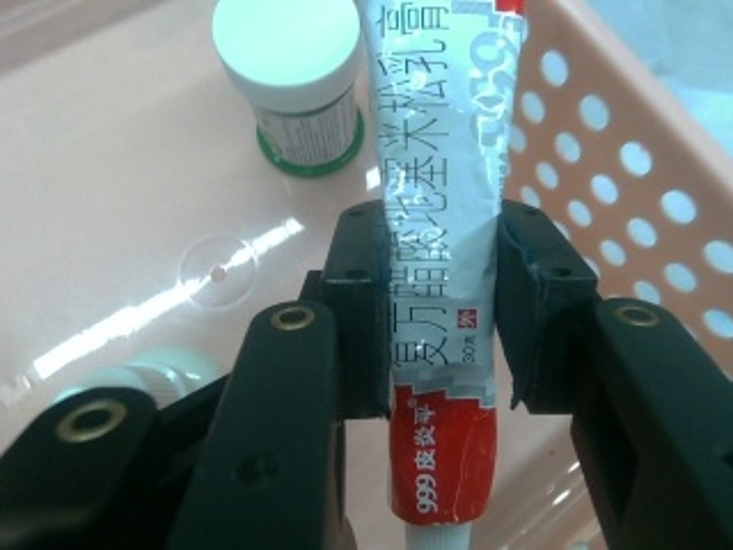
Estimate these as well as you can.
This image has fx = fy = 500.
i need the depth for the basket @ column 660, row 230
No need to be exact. Its depth is about 117 millimeters.
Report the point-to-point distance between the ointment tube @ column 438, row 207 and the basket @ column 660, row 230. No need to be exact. My estimate is 66 millimeters.
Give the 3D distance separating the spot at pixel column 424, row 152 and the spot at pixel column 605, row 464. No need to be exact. It comes to 58 millimeters.
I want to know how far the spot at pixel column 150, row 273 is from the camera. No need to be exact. The depth is 177 millimeters.
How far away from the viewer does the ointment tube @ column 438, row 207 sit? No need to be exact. 90 millimeters or so.
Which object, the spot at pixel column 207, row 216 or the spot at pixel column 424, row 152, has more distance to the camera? That would be the spot at pixel column 207, row 216.
